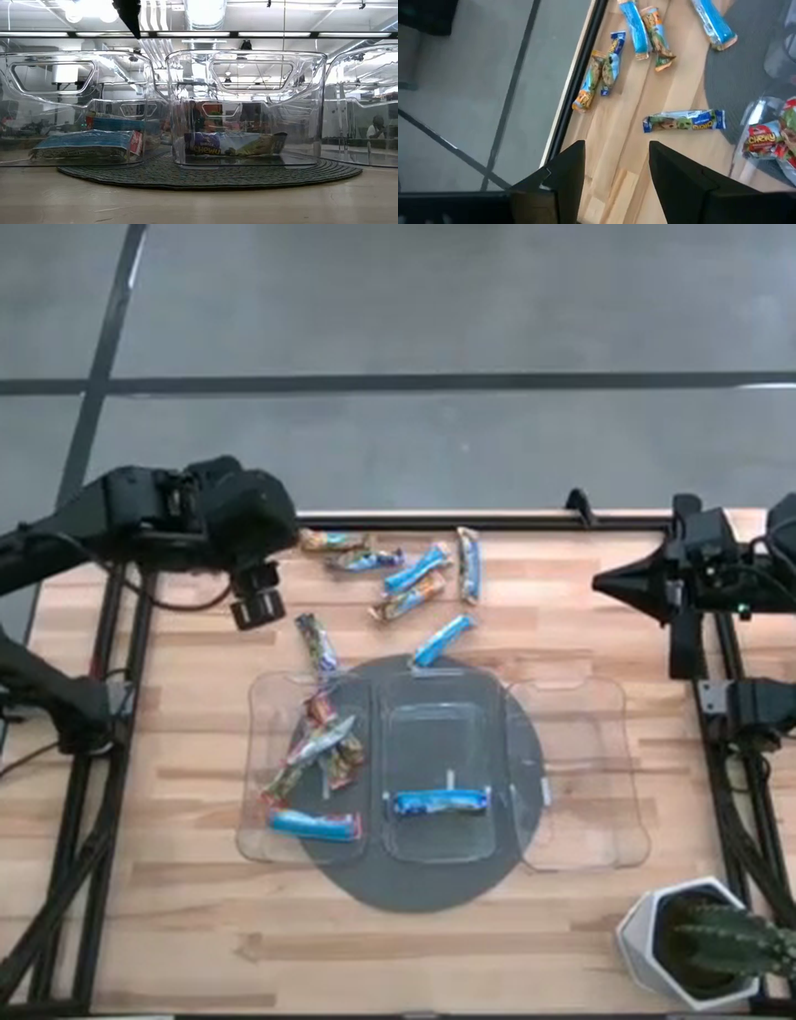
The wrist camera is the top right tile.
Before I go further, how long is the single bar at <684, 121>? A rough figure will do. I'd put the single bar at <684, 121> at 13 cm.
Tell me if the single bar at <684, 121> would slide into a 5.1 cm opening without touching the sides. yep
